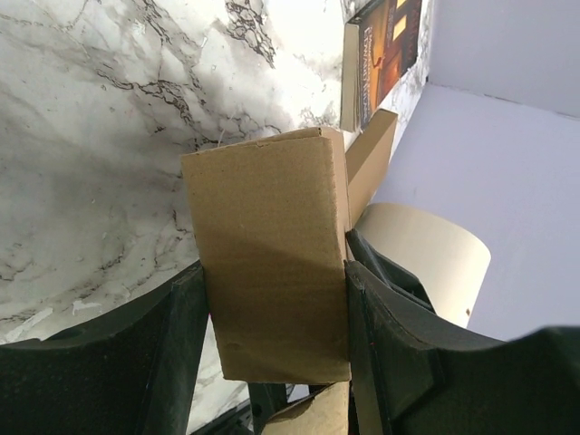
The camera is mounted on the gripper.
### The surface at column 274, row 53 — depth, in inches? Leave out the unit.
10.5

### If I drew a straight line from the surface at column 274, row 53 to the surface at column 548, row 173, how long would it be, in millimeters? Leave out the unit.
719

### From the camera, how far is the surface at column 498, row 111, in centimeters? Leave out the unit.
78.3

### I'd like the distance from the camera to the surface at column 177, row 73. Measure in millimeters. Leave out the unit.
196

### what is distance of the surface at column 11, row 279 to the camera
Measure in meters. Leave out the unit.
0.162

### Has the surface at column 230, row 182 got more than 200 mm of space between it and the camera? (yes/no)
No

